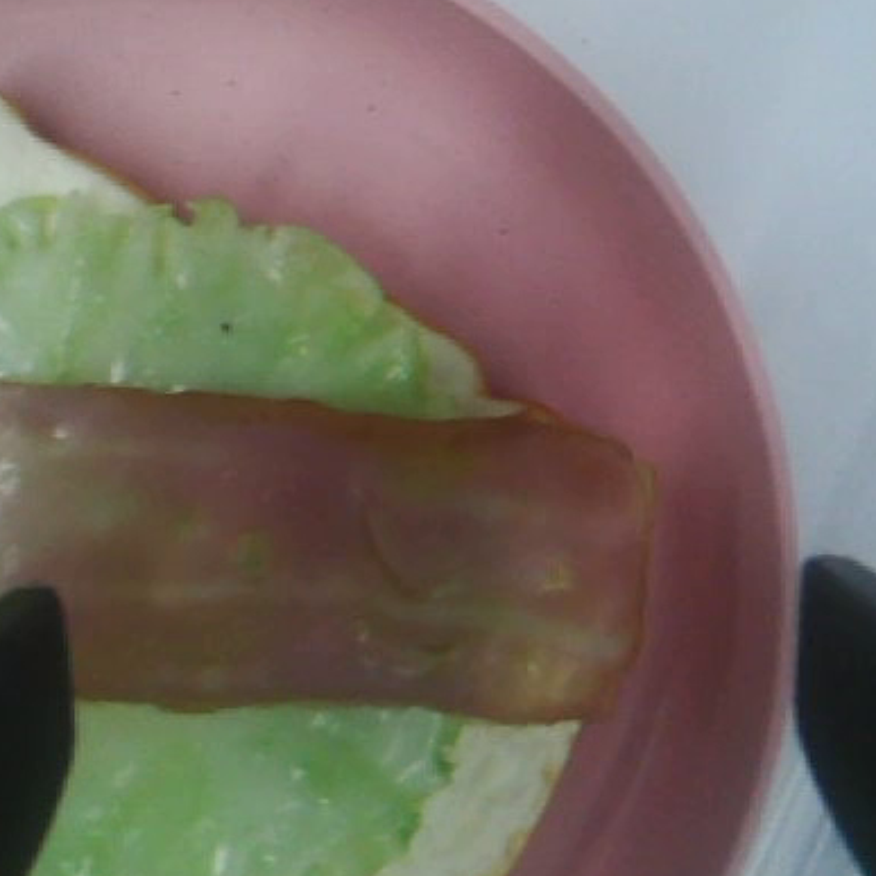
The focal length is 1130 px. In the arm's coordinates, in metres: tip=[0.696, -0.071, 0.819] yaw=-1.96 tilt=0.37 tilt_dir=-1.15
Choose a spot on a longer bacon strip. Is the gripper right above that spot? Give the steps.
Longer bacon strip: pixel (241, 551)
Going straight down, the gripper lands at: (344, 557)
Error right in the picture ≈ -0.013 m
Error up in the picture ≈ 0.001 m
Picture right, in the arm's axes = (cos(yaw), sin(yaw)) = (cos(-1.96), sin(-1.96)) = (-0.379, -0.925)
Picture up, in the arm's axes = (-sin(yaw), cos(yaw)) = (0.925, -0.379)
Move = error right × picture right + error up × picture up = -0.013 × (-0.379, -0.925) + 0.001 × (0.925, -0.379) = (0.006, 0.012) m
New position = tip + move = (0.696, -0.071) + (0.006, 0.012) = (0.702, -0.059) m
Length of the move = √(0.006² + 0.012²) = 0.013 m
Lined up (within 0.02 m)? 0.013 < 0.02, so yes
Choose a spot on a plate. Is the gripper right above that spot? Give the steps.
Plate: pixel (250, 53)
Going straight down, the gripper lands at: (344, 557)
Error right in the picture ≈ -0.007 m
Error up in the picture ≈ 0.074 m
Picture right, in the arm's axes = (cos(yaw), sin(yaw)) = (cos(-1.96), sin(-1.96)) = (-0.379, -0.925)
Picture up, in the arm's axes = (-sin(yaw), cos(yaw)) = (0.925, -0.379)
Move = error right × picture right + error up × picture up = -0.007 × (-0.379, -0.925) + 0.074 × (0.925, -0.379) = (0.071, -0.022) m
New position = tip + move = (0.696, -0.071) + (0.071, -0.022) = (0.767, -0.093) m
Length of the move = √(0.071² + (-0.022)²) = 0.074 m
Lined up (within 0.02 m)? 0.074 ≥ 0.02, so no
